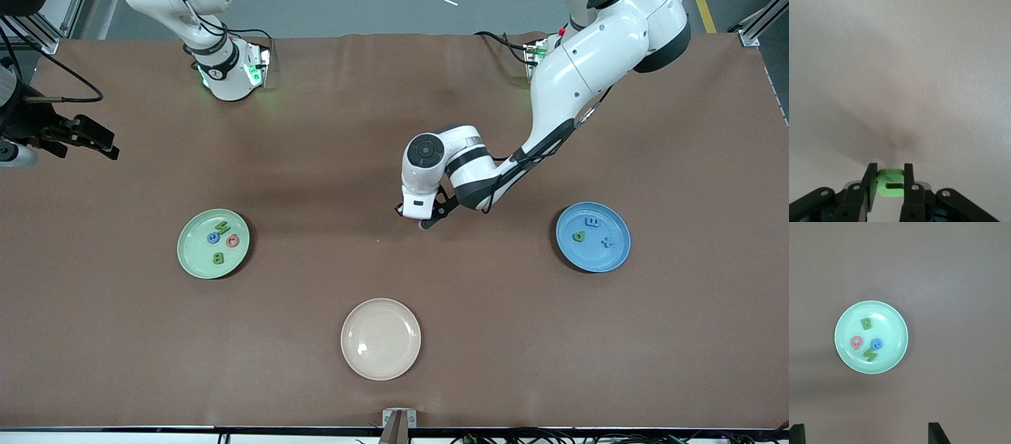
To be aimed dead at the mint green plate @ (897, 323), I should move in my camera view up.
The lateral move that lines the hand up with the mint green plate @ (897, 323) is 0.061 meters right.
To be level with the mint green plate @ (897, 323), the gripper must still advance 0.421 meters.
